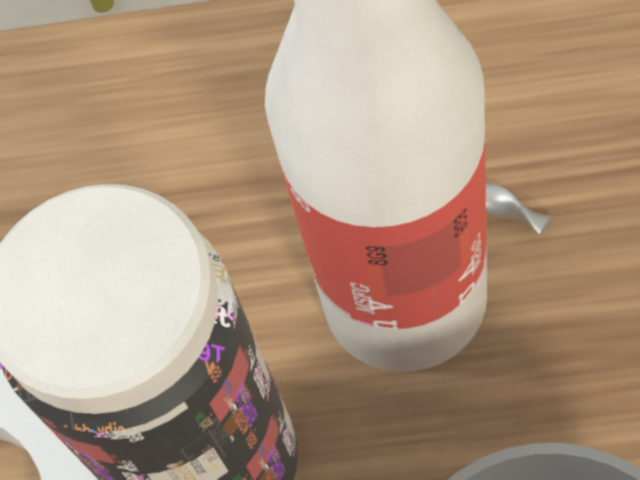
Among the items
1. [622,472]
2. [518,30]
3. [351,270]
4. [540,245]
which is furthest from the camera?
[518,30]

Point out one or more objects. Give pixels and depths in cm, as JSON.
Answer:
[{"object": "jar", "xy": [137, 343], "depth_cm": 31.9}]

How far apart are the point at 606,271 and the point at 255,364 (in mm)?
162

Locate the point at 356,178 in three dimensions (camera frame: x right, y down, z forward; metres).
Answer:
(0.010, -0.016, 0.346)

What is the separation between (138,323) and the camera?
322 millimetres

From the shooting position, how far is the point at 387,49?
12.50 inches

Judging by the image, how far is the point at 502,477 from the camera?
1.205ft

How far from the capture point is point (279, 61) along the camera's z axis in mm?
346

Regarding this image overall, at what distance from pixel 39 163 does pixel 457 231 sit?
208 mm

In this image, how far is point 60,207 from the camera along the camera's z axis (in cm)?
33.9

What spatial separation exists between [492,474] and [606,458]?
0.03m

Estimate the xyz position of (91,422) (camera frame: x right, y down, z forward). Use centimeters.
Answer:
(-5.7, 4.6, 33.1)

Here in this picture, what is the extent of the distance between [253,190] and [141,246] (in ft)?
0.60

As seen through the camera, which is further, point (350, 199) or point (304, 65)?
point (350, 199)

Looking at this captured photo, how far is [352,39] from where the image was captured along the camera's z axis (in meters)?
0.31

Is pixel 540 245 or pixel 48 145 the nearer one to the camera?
pixel 540 245

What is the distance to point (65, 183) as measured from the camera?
0.52 meters

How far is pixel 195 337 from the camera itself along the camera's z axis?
0.32 meters
